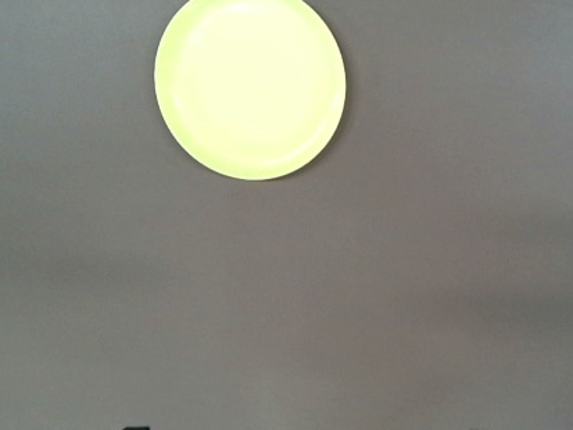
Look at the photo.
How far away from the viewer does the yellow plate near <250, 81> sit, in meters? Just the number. 0.554
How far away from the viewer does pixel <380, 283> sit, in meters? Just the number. 0.593
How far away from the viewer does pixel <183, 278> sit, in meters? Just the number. 0.618
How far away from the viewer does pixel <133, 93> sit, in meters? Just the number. 0.573
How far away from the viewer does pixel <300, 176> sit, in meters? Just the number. 0.575
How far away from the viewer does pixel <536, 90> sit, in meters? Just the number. 0.524
